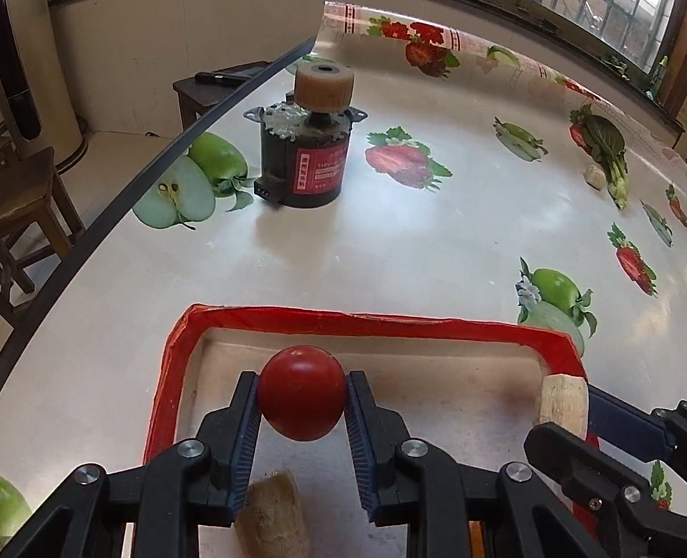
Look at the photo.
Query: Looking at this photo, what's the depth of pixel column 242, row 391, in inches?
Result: 3.9 in.
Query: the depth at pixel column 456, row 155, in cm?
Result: 30.7 cm.
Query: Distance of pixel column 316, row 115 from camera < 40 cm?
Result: Yes.
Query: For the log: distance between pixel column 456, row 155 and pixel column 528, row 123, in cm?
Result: 20.4 cm.
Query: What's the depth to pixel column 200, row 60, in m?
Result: 1.146 m.
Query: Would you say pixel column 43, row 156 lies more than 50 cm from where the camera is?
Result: Yes.
